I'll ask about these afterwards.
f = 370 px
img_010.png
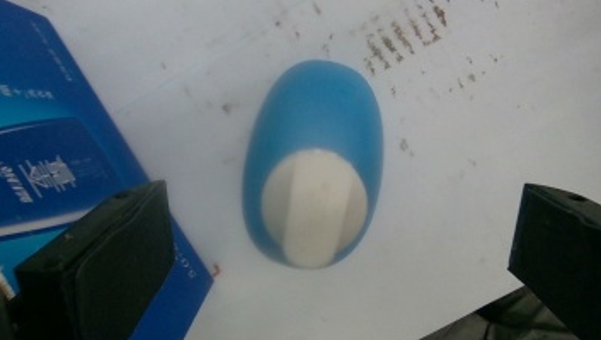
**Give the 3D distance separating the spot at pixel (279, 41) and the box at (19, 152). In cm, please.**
18.4cm.

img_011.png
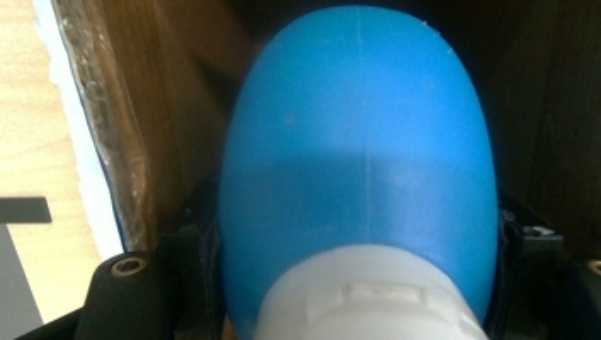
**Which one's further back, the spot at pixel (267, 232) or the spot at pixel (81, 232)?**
The spot at pixel (81, 232).

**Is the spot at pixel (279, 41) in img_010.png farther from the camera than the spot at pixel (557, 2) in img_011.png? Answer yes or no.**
Yes.

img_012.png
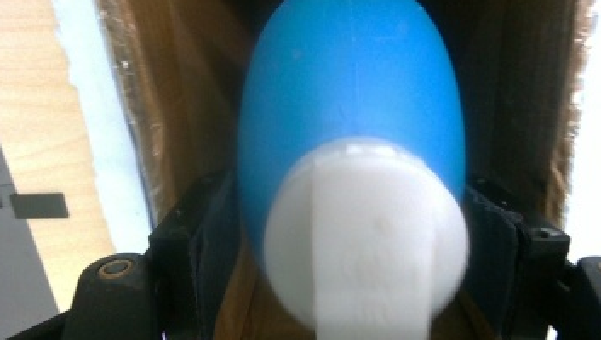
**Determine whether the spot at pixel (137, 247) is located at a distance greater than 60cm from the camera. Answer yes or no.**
No.

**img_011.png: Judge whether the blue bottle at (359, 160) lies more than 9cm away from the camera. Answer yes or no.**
No.

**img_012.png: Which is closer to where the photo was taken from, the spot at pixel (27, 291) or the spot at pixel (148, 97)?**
The spot at pixel (148, 97).

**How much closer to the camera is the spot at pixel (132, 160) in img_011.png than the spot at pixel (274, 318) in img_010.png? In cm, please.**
24.8cm.

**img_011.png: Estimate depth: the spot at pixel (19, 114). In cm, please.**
25.4cm.

